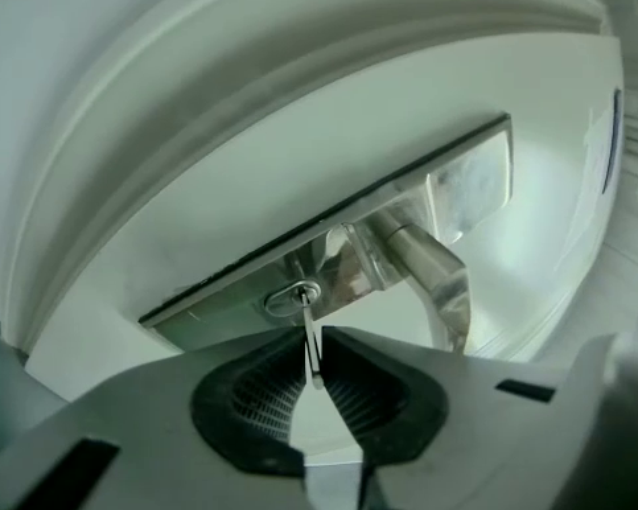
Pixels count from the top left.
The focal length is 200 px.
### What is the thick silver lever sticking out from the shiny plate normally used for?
It is pushed down to unlatch and open the door.

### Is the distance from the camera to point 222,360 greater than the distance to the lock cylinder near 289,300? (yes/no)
no

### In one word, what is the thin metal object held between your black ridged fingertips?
Key

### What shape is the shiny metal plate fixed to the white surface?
A long rectangle

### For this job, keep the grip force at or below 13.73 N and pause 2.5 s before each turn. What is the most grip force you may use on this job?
13.73 N

